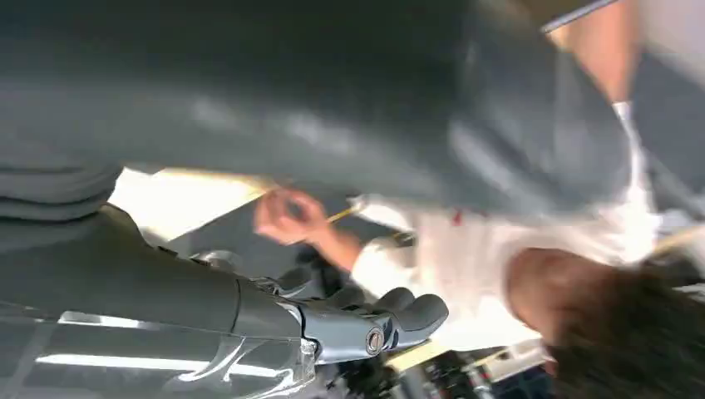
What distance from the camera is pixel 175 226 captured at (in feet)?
1.921

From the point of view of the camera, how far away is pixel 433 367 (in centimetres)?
389.3

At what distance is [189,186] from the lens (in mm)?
529

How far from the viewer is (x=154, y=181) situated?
49.9 centimetres

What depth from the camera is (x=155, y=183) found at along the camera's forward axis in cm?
50.4

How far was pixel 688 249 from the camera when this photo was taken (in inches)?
90.08

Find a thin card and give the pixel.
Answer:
(342, 214)

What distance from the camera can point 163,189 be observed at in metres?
0.516

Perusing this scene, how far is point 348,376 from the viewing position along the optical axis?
173.1cm
